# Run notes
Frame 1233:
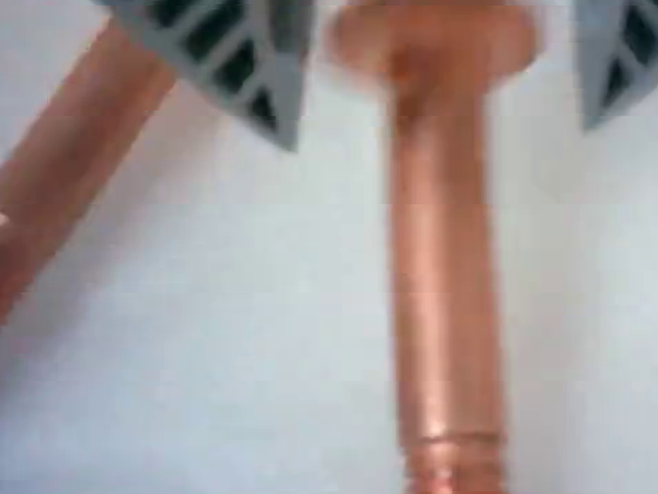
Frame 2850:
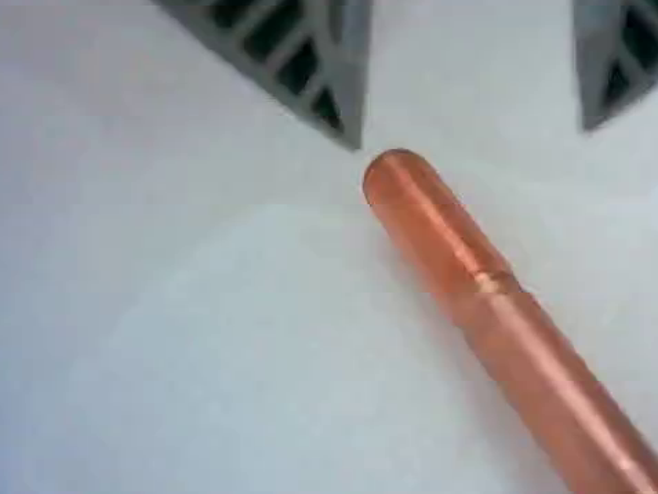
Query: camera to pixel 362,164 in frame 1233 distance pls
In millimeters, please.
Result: approx. 165 millimeters
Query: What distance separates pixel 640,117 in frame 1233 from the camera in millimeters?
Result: approx. 159 millimeters
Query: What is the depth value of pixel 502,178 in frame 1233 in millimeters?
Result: approx. 167 millimeters
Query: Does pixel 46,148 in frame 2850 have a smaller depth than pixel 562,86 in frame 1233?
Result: no
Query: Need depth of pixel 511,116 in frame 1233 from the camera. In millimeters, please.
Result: approx. 160 millimeters
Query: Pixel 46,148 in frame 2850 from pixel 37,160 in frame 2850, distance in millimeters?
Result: approx. 5 millimeters
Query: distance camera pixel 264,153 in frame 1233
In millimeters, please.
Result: approx. 165 millimeters
